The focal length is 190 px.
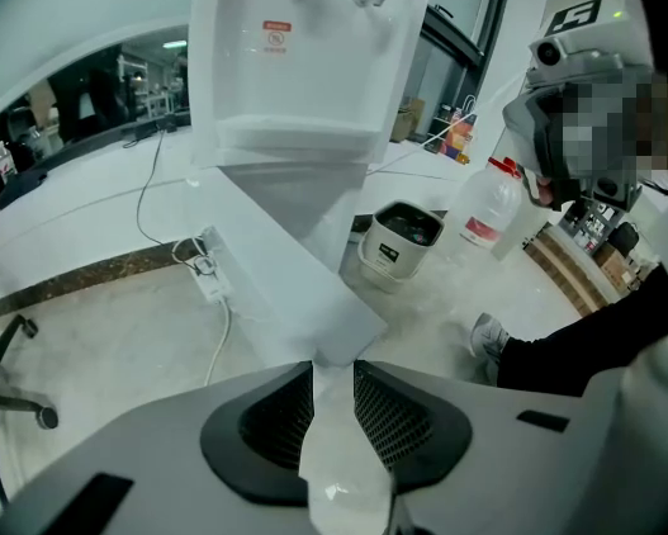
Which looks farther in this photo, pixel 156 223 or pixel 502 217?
pixel 502 217

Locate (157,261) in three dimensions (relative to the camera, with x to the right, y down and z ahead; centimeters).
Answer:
(-58.8, -1.9, 50.1)

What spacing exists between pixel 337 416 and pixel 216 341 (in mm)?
350

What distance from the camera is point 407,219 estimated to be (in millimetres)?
696

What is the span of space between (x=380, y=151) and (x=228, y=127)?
245 millimetres

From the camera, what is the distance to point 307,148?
23.5 cm

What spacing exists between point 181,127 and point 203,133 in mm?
396

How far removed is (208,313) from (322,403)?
0.38 meters

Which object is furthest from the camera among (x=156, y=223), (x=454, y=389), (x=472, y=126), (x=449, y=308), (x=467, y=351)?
(x=472, y=126)

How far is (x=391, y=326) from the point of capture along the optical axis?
558 mm

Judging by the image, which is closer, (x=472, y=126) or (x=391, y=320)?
(x=391, y=320)

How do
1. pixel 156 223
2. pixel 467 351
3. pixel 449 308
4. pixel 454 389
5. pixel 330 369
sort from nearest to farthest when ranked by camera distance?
pixel 454 389
pixel 330 369
pixel 156 223
pixel 467 351
pixel 449 308

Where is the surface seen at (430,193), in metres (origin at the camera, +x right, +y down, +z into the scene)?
(0.497, -0.383, 0.888)

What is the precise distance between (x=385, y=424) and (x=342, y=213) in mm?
411

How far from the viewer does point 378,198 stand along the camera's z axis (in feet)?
2.54

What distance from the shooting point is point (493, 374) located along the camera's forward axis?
17.53 inches

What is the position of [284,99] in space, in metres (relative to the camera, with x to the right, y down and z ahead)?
(-0.065, -0.225, 0.201)

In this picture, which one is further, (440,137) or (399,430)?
(440,137)

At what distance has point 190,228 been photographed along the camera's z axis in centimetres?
48.5

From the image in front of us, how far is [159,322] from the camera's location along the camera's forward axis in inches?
16.15

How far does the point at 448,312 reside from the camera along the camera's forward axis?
0.63 m

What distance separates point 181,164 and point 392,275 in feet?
2.18

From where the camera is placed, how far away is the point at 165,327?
1.336 feet
